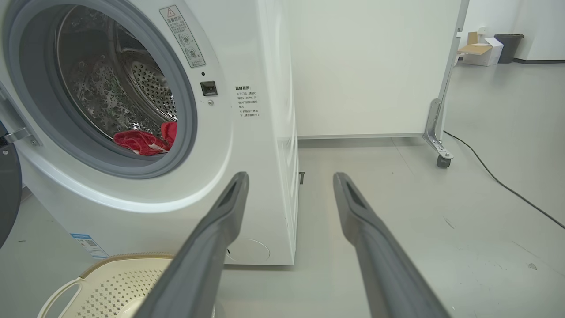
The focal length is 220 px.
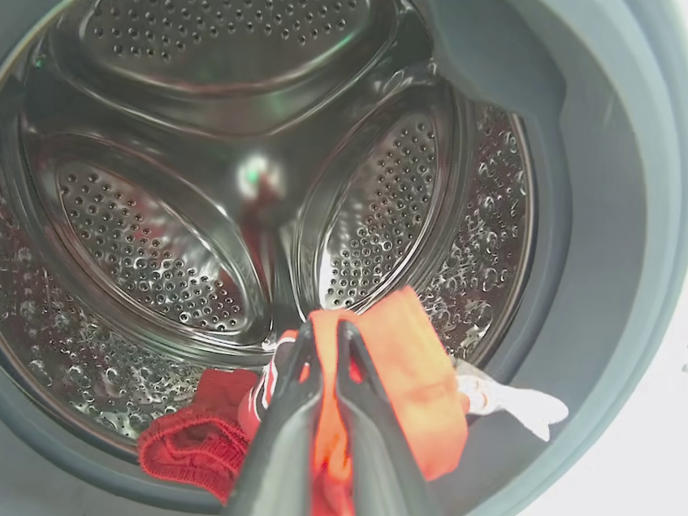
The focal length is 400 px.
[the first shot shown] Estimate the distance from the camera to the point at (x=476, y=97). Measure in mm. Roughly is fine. 1412 mm, roughly.
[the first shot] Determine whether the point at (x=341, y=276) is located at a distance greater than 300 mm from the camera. Yep
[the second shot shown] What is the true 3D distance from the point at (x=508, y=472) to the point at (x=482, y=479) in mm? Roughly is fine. That's roughly 13 mm.
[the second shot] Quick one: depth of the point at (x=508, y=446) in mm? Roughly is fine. The depth is 193 mm.
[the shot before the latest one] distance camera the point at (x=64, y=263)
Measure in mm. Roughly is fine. The camera is 606 mm from the point at (x=64, y=263).
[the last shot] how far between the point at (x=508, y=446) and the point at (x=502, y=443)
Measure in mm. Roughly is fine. ~4 mm
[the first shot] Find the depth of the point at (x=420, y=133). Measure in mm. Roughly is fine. Roughly 908 mm from the viewpoint.
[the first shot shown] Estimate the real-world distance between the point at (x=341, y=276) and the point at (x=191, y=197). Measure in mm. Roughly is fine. Close to 386 mm.
